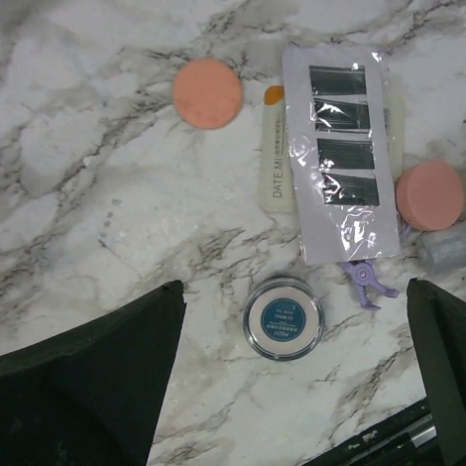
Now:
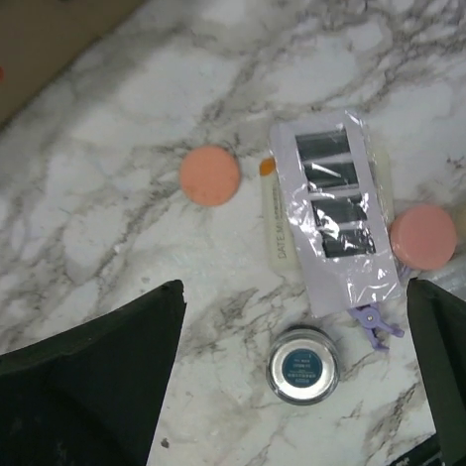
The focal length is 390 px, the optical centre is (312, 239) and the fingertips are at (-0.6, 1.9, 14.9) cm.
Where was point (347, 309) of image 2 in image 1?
[341, 262]
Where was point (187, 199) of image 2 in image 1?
[178, 117]
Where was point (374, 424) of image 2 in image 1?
[348, 391]
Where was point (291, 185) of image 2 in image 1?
[297, 120]
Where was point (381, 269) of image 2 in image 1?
[382, 224]
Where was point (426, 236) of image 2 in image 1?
[434, 195]
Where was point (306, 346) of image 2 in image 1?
[291, 296]
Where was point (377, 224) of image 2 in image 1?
[384, 176]
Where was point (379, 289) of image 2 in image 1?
[376, 244]
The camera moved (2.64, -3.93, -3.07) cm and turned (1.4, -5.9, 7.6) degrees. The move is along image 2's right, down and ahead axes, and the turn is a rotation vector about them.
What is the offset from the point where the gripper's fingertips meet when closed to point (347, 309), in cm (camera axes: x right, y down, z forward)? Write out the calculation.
In image 1: (341, 262)
Lens distortion: small
Without the rotation = (341, 262) rotated by (-1.4, 5.9, -7.6) degrees = (385, 265)
Disparity in y = 265 - 309 = -44 px
Pixels from centre = 265 - 239 = 26 px
Depth = (focal length × move down - pixels from centre × move ahead) / disparity = (390 × (-3.93) - 26 × (-3.07)) / (-44) = (-1532.7 - (-79.82)) / (-44) = -1452.88 / (-44) = 33.0 cm
Right of the camera = (x - centre x) × depth / focal length = (347 - 312) × 33.0 / 390 = 3.0 cm
Down from the camera = (y - centre y) × depth / focal length = (309 - 239) × 33.0 / 390 = 5.9 cm
From the fingertips = (right, down, depth) - fingertips = (3.0, 5.9, 33.0) - (-0.6, 1.9, 14.9) = (3.6, 4.0, 18.1) cm
Is that point where the fingertips would close? no
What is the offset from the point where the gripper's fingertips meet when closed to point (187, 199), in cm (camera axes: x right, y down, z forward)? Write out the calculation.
In image 1: (178, 117)
Lens distortion: small
Without the rotation = (178, 117) rotated by (-1.4, 5.9, -7.6) degrees = (209, 146)
Disparity in y = 146 - 199 = -53 px
Pixels from centre = 146 - 239 = -93 px
Depth = (focal length × move down - pixels from centre × move ahead) / disparity = (390 × (-3.93) - (-93) × (-3.07)) / (-53) = (-1532.7 - 285.51) / (-53) = -1818.21 / (-53) = 34.3 cm
Right of the camera = (x - centre x) × depth / focal length = (187 - 312) × 34.3 / 390 = -11.0 cm
Down from the camera = (y - centre y) × depth / focal length = (199 - 239) × 34.3 / 390 = -3.5 cm
From the fingertips = (right, down, depth) - fingertips = (-11.0, -3.5, 34.3) - (-0.6, 1.9, 14.9) = (-10.4, -5.4, 19.4) cm
Is that point where the fingertips would close? no
